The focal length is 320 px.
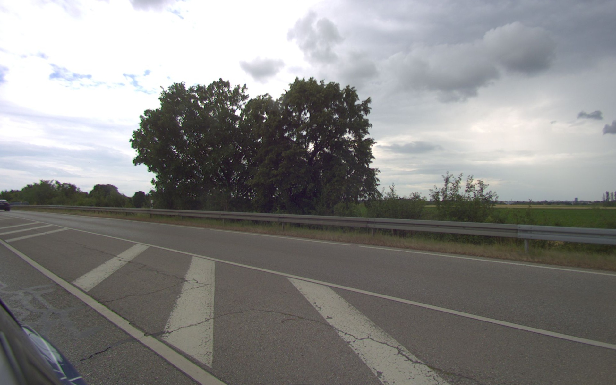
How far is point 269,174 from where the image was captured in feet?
60.1

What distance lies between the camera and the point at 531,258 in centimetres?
696

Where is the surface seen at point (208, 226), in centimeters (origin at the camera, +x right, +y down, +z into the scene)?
(-449, 164, 1516)

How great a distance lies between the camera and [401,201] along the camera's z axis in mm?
12457

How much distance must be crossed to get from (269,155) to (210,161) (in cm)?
383

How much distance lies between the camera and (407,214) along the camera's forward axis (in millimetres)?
12407

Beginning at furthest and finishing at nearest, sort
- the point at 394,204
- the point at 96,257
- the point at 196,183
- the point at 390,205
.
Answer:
the point at 196,183 → the point at 394,204 → the point at 390,205 → the point at 96,257

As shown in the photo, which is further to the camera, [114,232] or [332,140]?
[332,140]

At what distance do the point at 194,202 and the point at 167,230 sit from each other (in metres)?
8.46

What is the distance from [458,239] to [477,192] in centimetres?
153

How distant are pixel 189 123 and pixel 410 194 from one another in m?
14.6

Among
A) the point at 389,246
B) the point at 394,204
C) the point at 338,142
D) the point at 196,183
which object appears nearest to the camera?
the point at 389,246

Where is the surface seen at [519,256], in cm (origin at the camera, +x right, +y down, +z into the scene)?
(475, 140, 705)

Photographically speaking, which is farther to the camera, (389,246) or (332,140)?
(332,140)

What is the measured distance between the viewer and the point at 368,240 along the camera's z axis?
9583 millimetres

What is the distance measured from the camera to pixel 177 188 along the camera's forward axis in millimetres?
22831

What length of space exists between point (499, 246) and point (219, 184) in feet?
62.2

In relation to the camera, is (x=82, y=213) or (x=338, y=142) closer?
(x=338, y=142)

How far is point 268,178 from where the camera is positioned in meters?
18.1

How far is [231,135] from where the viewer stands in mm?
23436

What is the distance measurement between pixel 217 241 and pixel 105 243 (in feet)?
11.7

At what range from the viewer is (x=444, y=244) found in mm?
8540

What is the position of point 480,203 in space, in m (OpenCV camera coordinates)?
(5.38, 0.37, 9.72)
